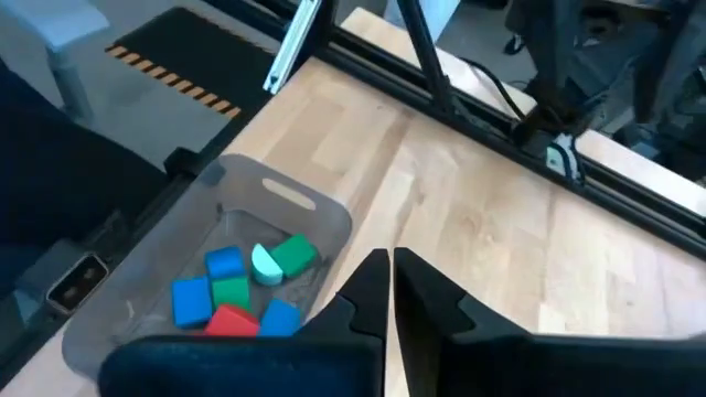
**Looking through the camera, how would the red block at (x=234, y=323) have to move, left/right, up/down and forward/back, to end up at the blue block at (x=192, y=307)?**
Left by 1.5 inches, up by 0.5 inches and forward by 0.2 inches

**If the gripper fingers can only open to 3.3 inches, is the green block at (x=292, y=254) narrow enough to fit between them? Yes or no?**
Yes

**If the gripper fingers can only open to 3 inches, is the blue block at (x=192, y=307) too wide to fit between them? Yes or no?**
No

